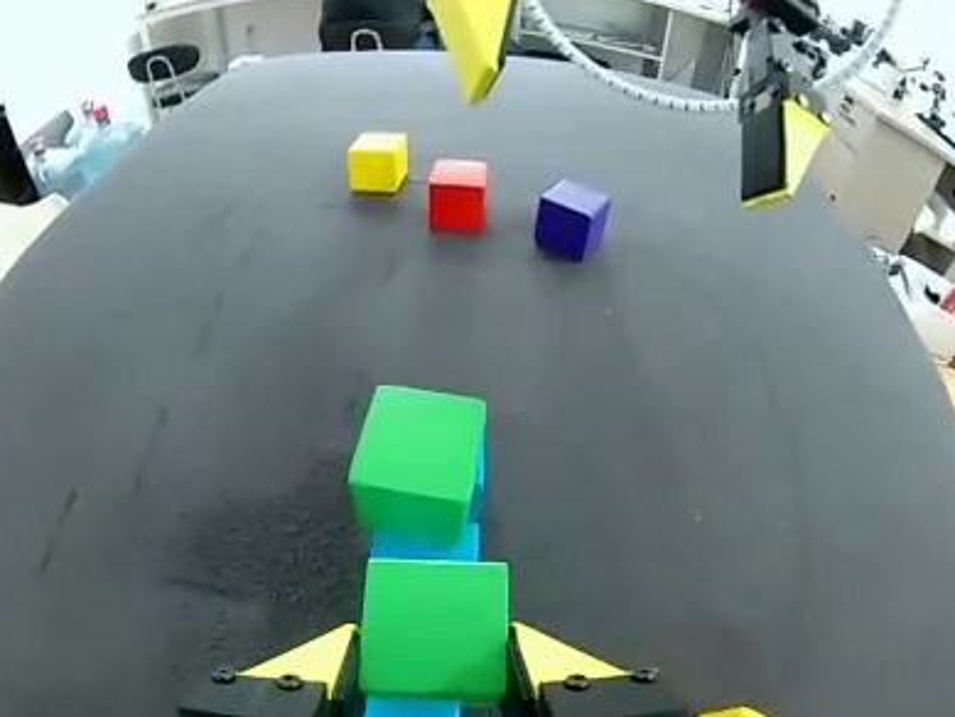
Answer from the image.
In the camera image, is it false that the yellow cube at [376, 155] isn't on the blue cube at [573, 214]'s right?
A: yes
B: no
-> B
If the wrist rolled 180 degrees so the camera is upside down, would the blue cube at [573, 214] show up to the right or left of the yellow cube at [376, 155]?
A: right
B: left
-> B
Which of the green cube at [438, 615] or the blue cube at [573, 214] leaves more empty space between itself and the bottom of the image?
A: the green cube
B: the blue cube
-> B
